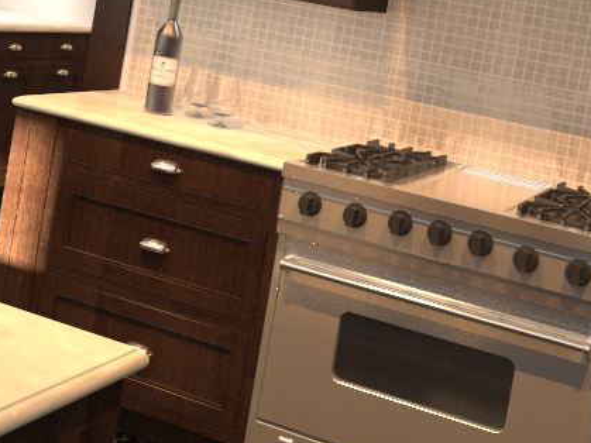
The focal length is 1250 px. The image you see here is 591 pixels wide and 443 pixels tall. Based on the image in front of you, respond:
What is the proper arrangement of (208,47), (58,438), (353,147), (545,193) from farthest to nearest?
(208,47), (353,147), (545,193), (58,438)

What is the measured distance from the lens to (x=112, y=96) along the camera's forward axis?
413cm

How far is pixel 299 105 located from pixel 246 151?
62 cm

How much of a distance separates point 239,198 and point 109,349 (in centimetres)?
183

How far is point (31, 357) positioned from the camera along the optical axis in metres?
1.65

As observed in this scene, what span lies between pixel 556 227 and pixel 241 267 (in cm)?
92

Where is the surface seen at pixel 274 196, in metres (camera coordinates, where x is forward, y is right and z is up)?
(3.51, -0.06, 0.07)

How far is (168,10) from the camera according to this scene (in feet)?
13.9

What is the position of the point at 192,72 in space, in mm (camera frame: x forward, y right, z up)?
(3957, -328, 468)

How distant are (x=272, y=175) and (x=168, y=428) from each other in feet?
2.73

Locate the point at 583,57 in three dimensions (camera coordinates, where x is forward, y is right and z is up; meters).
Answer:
(3.72, 0.86, 0.49)

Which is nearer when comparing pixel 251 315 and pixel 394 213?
pixel 394 213

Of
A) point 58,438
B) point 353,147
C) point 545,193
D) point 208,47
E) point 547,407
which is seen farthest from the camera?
point 208,47

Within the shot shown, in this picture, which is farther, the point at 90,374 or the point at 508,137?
the point at 508,137

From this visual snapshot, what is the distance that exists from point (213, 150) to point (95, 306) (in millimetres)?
623

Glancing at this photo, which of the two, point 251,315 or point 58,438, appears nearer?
point 58,438

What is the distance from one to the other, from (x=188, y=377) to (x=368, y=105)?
3.34ft

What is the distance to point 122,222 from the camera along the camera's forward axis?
147 inches

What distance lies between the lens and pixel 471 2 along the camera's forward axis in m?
3.83

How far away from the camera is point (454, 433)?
133 inches

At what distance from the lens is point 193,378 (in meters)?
3.69

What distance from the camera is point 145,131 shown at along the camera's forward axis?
3.62 m

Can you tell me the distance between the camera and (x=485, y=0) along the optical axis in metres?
3.81
